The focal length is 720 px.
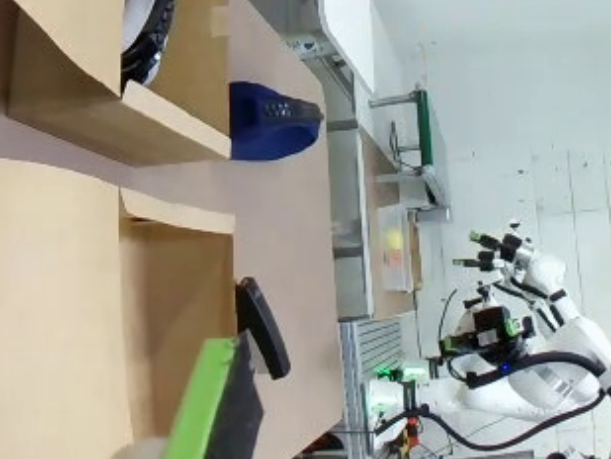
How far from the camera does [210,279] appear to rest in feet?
1.905

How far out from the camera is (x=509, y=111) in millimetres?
3160

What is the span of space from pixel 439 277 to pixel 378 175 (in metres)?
0.531

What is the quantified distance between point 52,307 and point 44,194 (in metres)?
0.054

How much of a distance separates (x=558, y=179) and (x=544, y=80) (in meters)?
0.486

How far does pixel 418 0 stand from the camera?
10.264ft

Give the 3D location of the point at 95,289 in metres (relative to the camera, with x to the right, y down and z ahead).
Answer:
(-0.111, 0.033, 0.369)

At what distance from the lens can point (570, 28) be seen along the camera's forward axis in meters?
3.163

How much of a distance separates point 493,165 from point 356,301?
965mm

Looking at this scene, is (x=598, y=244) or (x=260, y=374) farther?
(x=598, y=244)

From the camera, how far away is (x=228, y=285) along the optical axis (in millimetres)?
577

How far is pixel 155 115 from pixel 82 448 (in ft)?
0.693

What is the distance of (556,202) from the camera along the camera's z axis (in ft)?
9.909

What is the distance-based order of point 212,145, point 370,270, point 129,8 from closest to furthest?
point 129,8 → point 212,145 → point 370,270

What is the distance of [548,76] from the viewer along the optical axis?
3143mm

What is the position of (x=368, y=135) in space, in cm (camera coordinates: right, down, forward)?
(25.5, -38.2, 290.3)

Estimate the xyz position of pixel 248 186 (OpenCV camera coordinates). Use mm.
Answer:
(-70, -50, 862)

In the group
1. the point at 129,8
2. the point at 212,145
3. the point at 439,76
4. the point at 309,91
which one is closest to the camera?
the point at 129,8

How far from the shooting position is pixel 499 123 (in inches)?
124.54

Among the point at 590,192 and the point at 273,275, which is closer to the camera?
the point at 273,275

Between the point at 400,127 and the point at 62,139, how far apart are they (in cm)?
290.7

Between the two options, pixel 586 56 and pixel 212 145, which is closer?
pixel 212 145

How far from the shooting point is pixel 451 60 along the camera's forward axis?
330.6 centimetres
